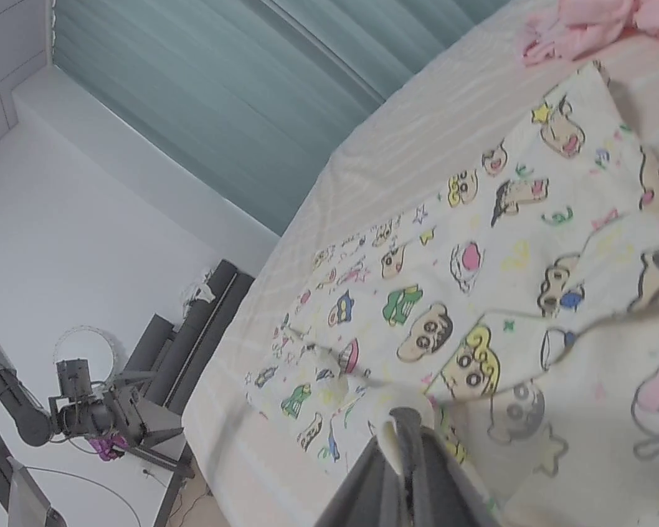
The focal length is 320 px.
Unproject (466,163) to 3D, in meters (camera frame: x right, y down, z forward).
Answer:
(0.164, -0.124, 0.359)

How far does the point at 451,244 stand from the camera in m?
0.284

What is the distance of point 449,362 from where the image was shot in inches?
7.43

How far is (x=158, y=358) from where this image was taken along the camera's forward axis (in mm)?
2188

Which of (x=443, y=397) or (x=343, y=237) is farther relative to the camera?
(x=343, y=237)

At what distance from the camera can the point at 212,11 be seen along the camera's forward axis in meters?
1.441

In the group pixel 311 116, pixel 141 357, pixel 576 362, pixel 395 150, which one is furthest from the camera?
pixel 141 357

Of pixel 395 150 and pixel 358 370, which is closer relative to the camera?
pixel 358 370

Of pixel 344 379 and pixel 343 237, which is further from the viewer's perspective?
pixel 343 237

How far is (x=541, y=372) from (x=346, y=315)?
269mm

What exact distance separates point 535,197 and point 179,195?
274.9 centimetres

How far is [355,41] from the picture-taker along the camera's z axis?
52.96 inches

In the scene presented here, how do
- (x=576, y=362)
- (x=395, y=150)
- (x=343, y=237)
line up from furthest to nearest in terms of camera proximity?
(x=395, y=150), (x=343, y=237), (x=576, y=362)

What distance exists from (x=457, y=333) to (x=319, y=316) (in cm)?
27.0

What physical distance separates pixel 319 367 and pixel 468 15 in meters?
1.448

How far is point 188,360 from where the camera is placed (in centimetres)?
229.1

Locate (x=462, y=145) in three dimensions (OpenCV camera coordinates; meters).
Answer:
(0.180, -0.165, 0.405)

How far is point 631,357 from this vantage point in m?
0.101

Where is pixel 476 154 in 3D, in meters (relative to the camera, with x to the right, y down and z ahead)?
(0.174, -0.134, 0.352)

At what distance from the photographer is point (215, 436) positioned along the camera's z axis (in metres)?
0.587

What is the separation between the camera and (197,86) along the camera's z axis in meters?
1.879

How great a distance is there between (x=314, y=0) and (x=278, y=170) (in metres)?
1.156

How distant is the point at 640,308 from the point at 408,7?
1.529 m
